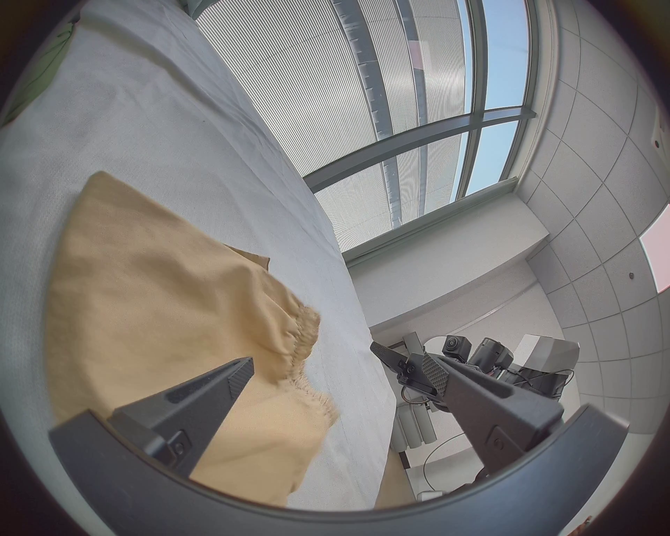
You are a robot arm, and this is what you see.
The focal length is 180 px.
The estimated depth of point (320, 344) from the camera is 33.3 cm.
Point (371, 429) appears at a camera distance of 36.5 cm.
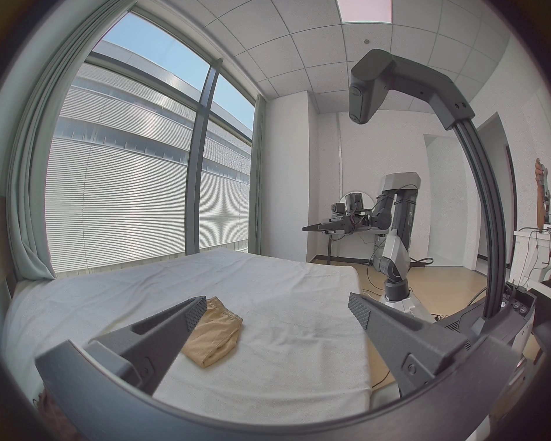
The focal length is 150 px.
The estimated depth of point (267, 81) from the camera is 196.9 cm.
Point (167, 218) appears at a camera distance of 125.6 cm.
